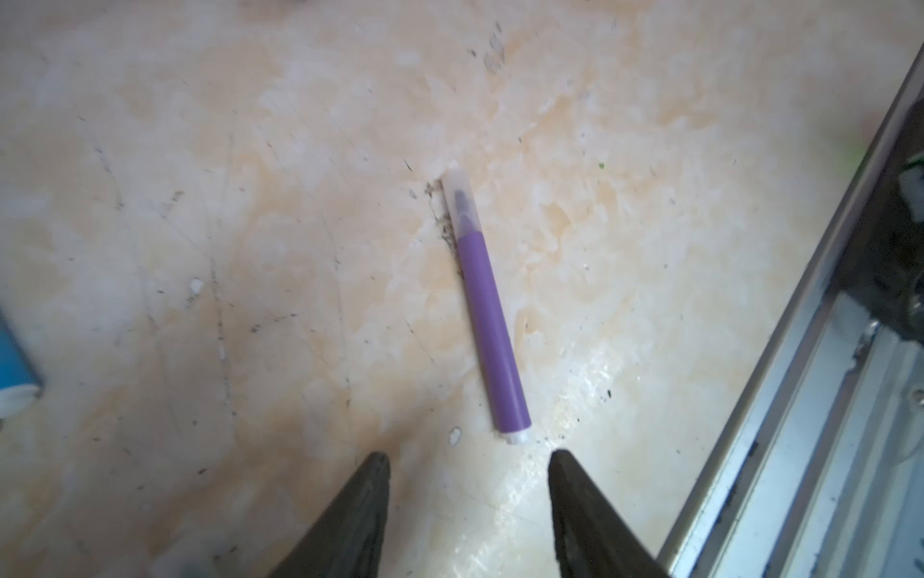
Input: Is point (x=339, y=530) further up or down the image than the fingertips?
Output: down
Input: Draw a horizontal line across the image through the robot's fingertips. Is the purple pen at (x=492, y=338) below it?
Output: no
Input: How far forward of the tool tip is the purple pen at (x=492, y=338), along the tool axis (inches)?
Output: 2.6 in
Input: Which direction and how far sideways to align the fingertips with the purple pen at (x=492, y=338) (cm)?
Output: 1.2 cm to the right
